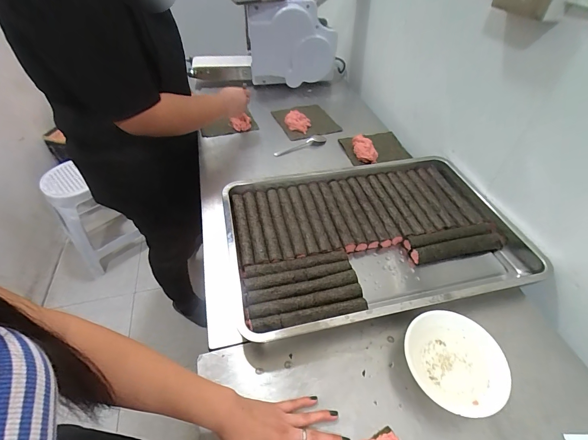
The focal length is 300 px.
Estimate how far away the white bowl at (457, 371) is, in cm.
47.0
